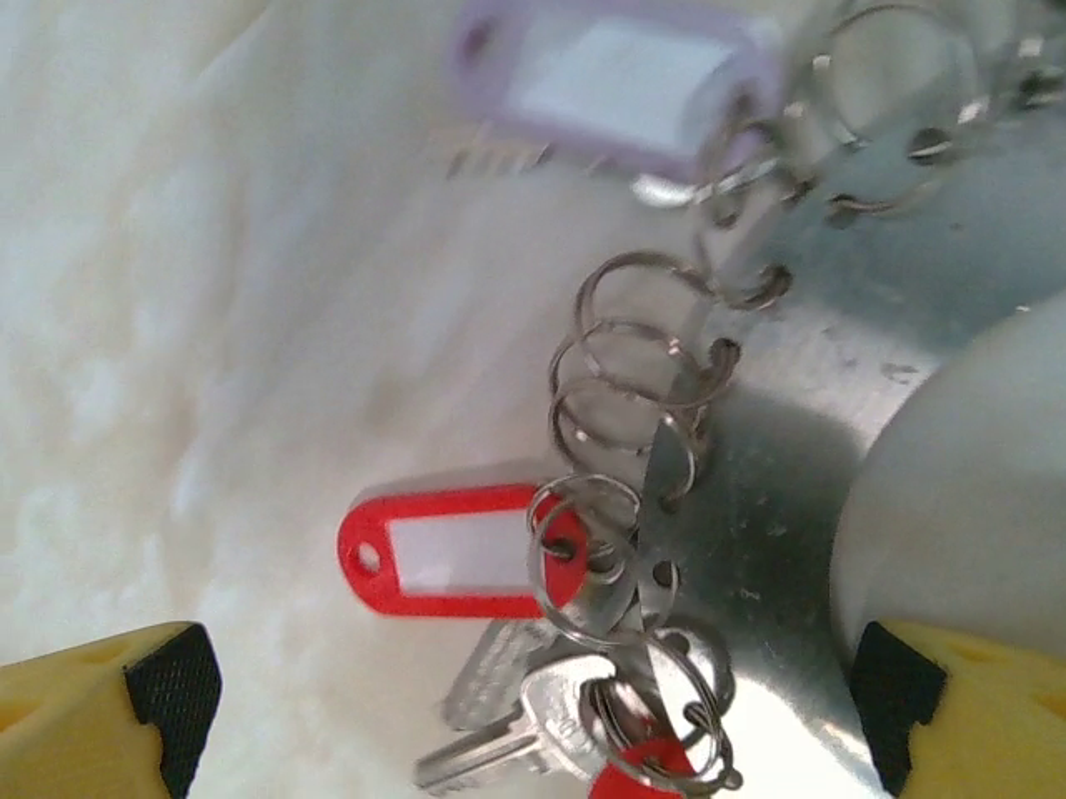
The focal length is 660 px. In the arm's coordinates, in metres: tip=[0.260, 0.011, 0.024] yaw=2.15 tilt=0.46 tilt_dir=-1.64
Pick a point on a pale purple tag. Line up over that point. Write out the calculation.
Pale purple tag: at (607, 75)
Spot straight below the gripper: (570, 608)
Offset right in the picture ≈ 0.005 m
Offset up in the picture ≈ 0.082 m
Picture right, in the arm's axes = (cos(yaw), sin(yaw)) = (cos(2.15), sin(2.15)) = (-0.547, 0.837)
Picture up, in the arm's axes = (-sin(yaw), cos(yaw)) = (-0.837, -0.547)
Move = offset right × picture right + offset up × picture up = 0.005 × (-0.547, 0.837) + 0.082 × (-0.837, -0.547) = (-0.071, -0.041) m
New position = tip + move = (0.260, 0.011) + (-0.071, -0.041) = (0.189, -0.030) m
Length of the move = √((-0.071)² + (-0.041)²) = 0.082 m
Lined up before moving (within 0.02 m)? 0.082 ≥ 0.02, so no
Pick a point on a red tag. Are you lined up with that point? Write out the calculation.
Red tag: at (442, 553)
Spot straight below the gripper: (570, 608)
Offset right in the picture ≈ -0.025 m
Offset up in the picture ≈ 0.006 m
Picture right, in the arm's axes = (cos(yaw), sin(yaw)) = (cos(2.15), sin(2.15)) = (-0.547, 0.837)
Picture up, in the arm's axes = (-sin(yaw), cos(yaw)) = (-0.837, -0.547)
Move = offset right × picture right + offset up × picture up = -0.025 × (-0.547, 0.837) + 0.006 × (-0.837, -0.547) = (0.009, -0.024) m
New position = tip + move = (0.260, 0.011) + (0.009, -0.024) = (0.269, -0.013) m
Length of the move = √(0.009² + (-0.024)²) = 0.026 m
Lined up (within 0.02 m)? 0.026 ≥ 0.02, so no
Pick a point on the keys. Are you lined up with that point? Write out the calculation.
Keys: at (498, 733)
Spot straight below the gripper: (570, 608)
Offset right in the picture ≈ -0.014 m
Offset up in the picture ≈ -0.028 m
Picture right, in the arm's axes = (cos(yaw), sin(yaw)) = (cos(2.15), sin(2.15)) = (-0.547, 0.837)
Picture up, in the arm's axes = (-sin(yaw), cos(yaw)) = (-0.837, -0.547)
Move = offset right × picture right + offset up × picture up = -0.014 × (-0.547, 0.837) + (-0.028) × (-0.837, -0.547) = (0.031, 0.004) m
New position = tip + move = (0.260, 0.011) + (0.031, 0.004) = (0.291, 0.015) m
Length of the move = √(0.031² + 0.004²) = 0.031 m
Lined up (within 0.02 m)? 0.031 ≥ 0.02, so no
